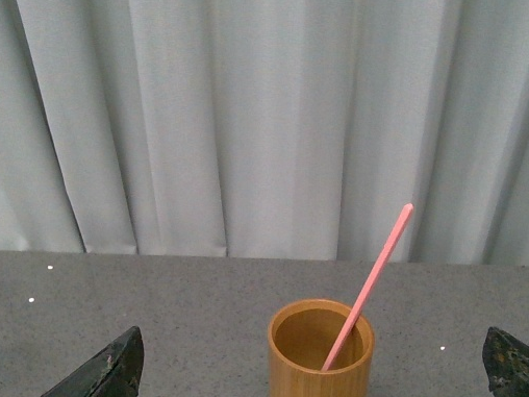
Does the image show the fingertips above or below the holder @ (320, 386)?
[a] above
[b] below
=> [a]
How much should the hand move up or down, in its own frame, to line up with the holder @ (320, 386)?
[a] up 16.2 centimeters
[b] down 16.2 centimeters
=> [b]
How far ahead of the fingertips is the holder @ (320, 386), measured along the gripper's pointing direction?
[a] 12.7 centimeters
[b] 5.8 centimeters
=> [a]
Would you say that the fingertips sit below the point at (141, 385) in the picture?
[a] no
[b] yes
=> [a]
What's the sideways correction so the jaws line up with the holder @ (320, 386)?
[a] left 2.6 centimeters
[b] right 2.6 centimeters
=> [b]
